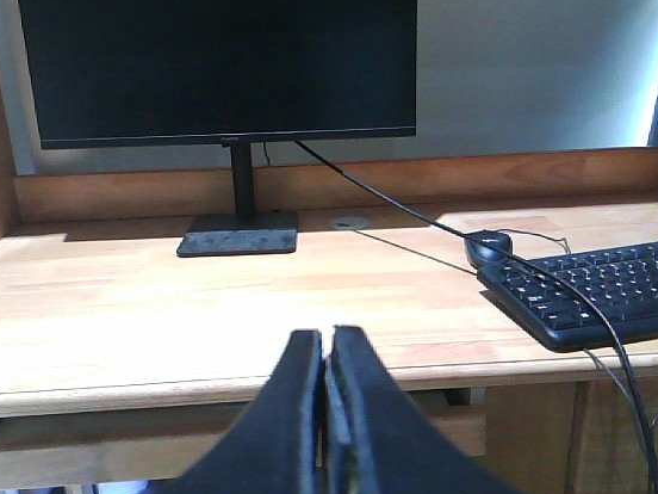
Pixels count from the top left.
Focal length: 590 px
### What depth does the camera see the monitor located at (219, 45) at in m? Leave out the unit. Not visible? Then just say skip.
0.833

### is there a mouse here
yes

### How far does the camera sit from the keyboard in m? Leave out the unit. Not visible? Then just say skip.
0.658

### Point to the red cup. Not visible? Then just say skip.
skip

